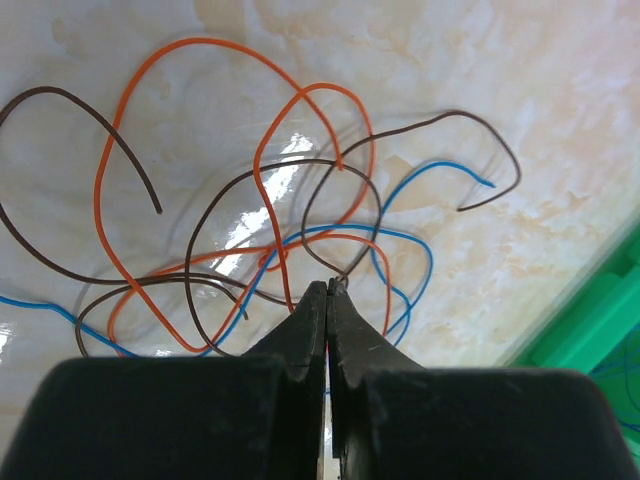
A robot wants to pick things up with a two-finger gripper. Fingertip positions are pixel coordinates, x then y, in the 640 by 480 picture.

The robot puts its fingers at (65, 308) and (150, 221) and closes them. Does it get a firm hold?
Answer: Yes

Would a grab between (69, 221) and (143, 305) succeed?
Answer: No

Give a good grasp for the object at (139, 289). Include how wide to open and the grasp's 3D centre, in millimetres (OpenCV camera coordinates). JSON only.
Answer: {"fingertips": [[81, 298], [136, 230]], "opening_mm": 36, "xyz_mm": [-84, 10, 151]}

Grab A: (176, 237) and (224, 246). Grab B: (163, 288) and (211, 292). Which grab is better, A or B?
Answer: B

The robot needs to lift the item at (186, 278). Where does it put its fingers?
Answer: [[156, 287], [216, 275]]

